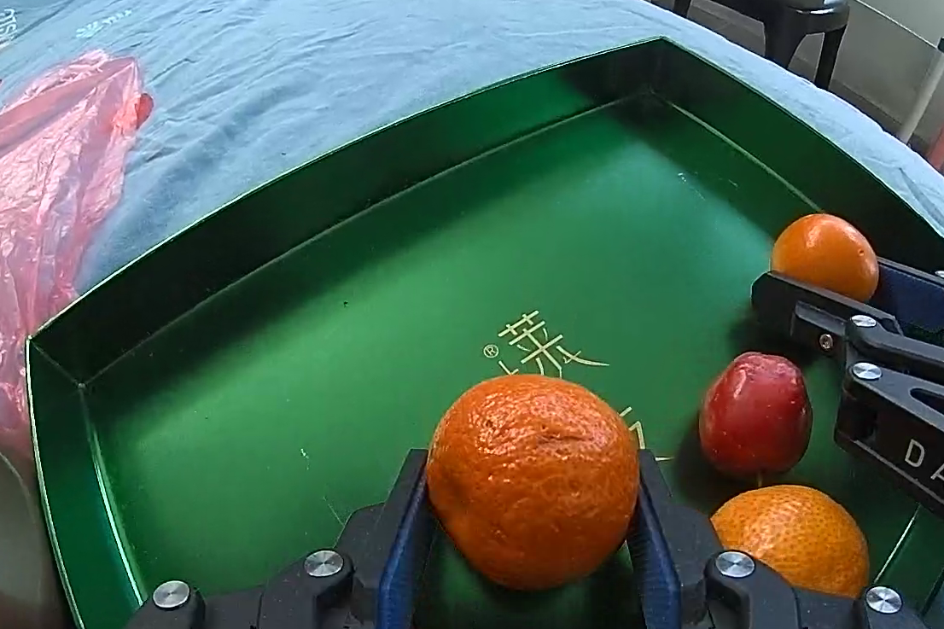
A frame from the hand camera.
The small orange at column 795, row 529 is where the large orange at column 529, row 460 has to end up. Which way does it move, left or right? right
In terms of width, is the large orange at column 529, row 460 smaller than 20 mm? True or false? false
